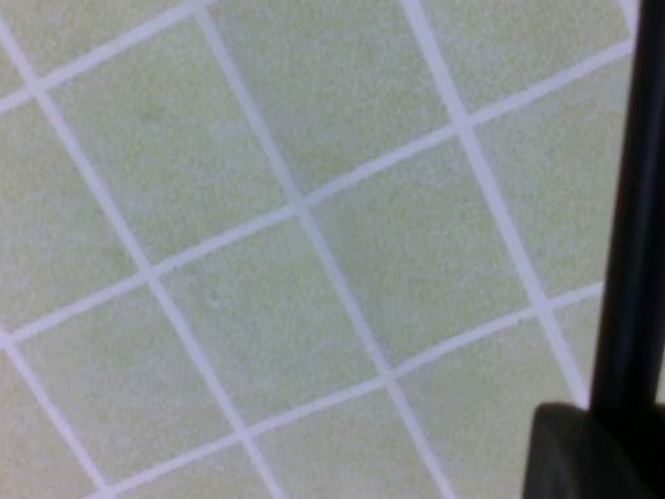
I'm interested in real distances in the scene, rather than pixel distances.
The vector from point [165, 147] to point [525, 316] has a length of 0.09 metres.
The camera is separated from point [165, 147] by 0.18 metres.
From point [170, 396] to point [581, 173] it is 0.11 metres.
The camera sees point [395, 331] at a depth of 0.20 metres.
